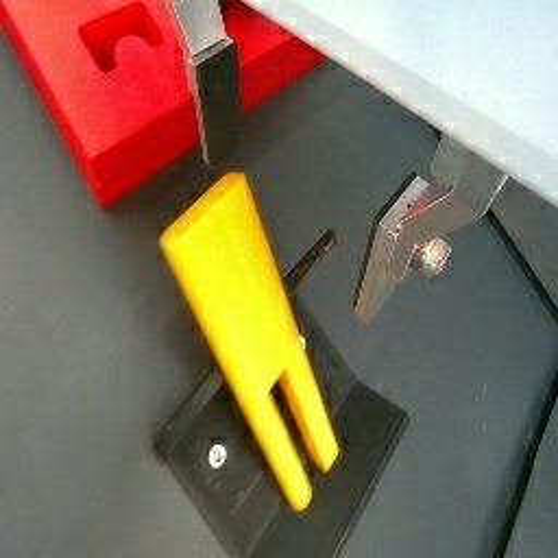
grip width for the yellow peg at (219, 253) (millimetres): 43
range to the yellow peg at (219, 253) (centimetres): 13.7
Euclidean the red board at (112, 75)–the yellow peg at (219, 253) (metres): 0.117
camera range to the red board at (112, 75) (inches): 7.5
